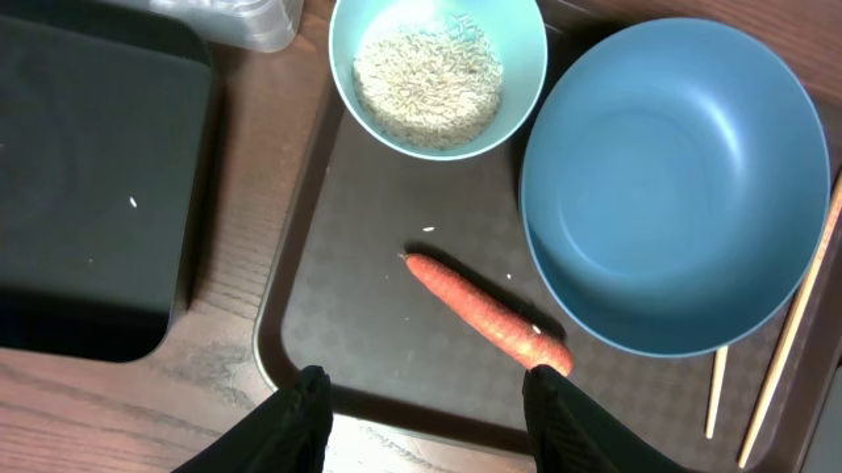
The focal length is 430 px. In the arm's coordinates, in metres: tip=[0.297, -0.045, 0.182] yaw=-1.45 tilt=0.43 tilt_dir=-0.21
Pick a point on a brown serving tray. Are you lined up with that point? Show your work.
Brown serving tray: pixel (351, 319)
Spot straight below the gripper: (381, 273)
Error right in the image ≈ -0.020 m
Error up in the image ≈ -0.031 m
Image right, in the arm's axes = (cos(yaw), sin(yaw)) = (cos(-1.45), sin(-1.45)) = (0.121, -0.993)
Image up, in the arm's axes = (-sin(yaw), cos(yaw)) = (0.993, 0.121)
Move = error right × image right + error up × image up = -0.020 × (0.121, -0.993) + (-0.031) × (0.993, 0.121) = (-0.033, 0.016) m
Target = tip + move = (0.297, -0.045) + (-0.033, 0.016) = (0.264, -0.029) m
Distance to move = √((-0.033)² + 0.016²) = 0.037 m
Lined up (within 0.02 m)? 0.037 ≥ 0.02, so no
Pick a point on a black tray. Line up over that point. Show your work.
Black tray: pixel (107, 70)
Spot straight below the gripper: (381, 273)
Error right in the image ≈ -0.164 m
Error up in the image ≈ 0.124 m
Image right, in the arm's axes = (cos(yaw), sin(yaw)) = (cos(-1.45), sin(-1.45)) = (0.121, -0.993)
Image up, in the arm's axes = (-sin(yaw), cos(yaw)) = (0.993, 0.121)
Move = error right × image right + error up × image up = -0.164 × (0.121, -0.993) + 0.124 × (0.993, 0.121) = (0.103, 0.178) m
Target = tip + move = (0.297, -0.045) + (0.103, 0.178) = (0.400, 0.133) m
Distance to move = √(0.103² + 0.178²) = 0.206 m
Lined up before moving (within 0.02 m)? 0.206 ≥ 0.02, so no
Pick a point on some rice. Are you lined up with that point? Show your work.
Rice: pixel (428, 70)
Spot straight below the gripper: (381, 273)
Error right in the image ≈ 0.027 m
Error up in the image ≈ 0.127 m
Image right, in the arm's axes = (cos(yaw), sin(yaw)) = (cos(-1.45), sin(-1.45)) = (0.121, -0.993)
Image up, in the arm's axes = (-sin(yaw), cos(yaw)) = (0.993, 0.121)
Move = error right × image right + error up × image up = 0.027 × (0.121, -0.993) + 0.127 × (0.993, 0.121) = (0.129, -0.011) m
Target = tip + move = (0.297, -0.045) + (0.129, -0.011) = (0.426, -0.056) m
Distance to move = √(0.129² + (-0.011)²) = 0.129 m
Lined up (within 0.02 m)? 0.129 ≥ 0.02, so no
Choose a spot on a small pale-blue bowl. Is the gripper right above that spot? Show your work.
Small pale-blue bowl: pixel (509, 21)
Spot straight below the gripper: (381, 273)
Error right in the image ≈ 0.073 m
Error up in the image ≈ 0.152 m
Image right, in the arm's axes = (cos(yaw), sin(yaw)) = (cos(-1.45), sin(-1.45)) = (0.121, -0.993)
Image up, in the arm's axes = (-sin(yaw), cos(yaw)) = (0.993, 0.121)
Move = error right × image right + error up × image up = 0.073 × (0.121, -0.993) + 0.152 × (0.993, 0.121) = (0.160, -0.054) m
Target = tip + move = (0.297, -0.045) + (0.160, -0.054) = (0.457, -0.099) m
Distance to move = √(0.160² + (-0.054)²) = 0.169 m
Lined up (within 0.02 m)? 0.169 ≥ 0.02, so no
